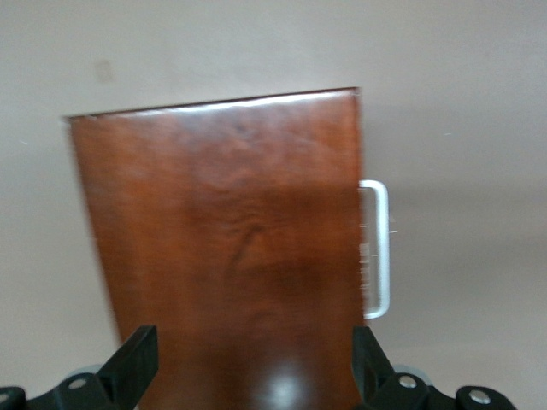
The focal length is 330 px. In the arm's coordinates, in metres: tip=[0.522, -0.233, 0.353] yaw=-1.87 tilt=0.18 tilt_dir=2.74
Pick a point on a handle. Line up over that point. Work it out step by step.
Handle: at (382, 298)
Going straight down, the gripper lands at: (267, 233)
Error right in the image ≈ 0.178 m
Error up in the image ≈ -0.192 m
Image right, in the arm's axes = (cos(yaw), sin(yaw)) = (cos(-1.87), sin(-1.87)) = (-0.295, -0.956)
Image up, in the arm's axes = (-sin(yaw), cos(yaw)) = (0.956, -0.295)
Move = error right × image right + error up × image up = 0.178 × (-0.295, -0.956) + (-0.192) × (0.956, -0.295) = (-0.236, -0.114) m
Target = tip + move = (0.522, -0.233) + (-0.236, -0.114) = (0.286, -0.347) m
Length of the move = √((-0.236)² + (-0.114)²) = 0.262 m
Lined up already (within 0.02 m)? 0.262 ≥ 0.02, so no
